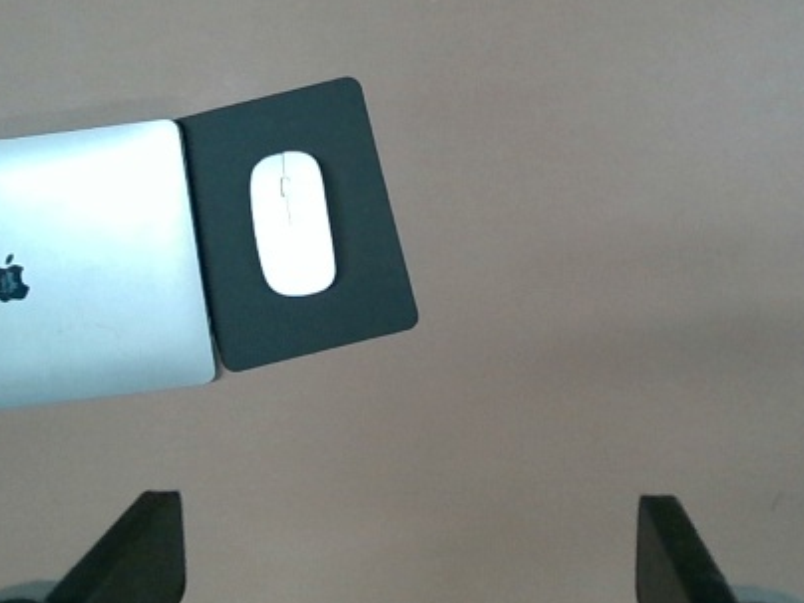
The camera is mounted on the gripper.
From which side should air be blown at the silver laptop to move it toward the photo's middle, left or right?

left

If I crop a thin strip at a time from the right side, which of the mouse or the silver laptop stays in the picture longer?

the silver laptop

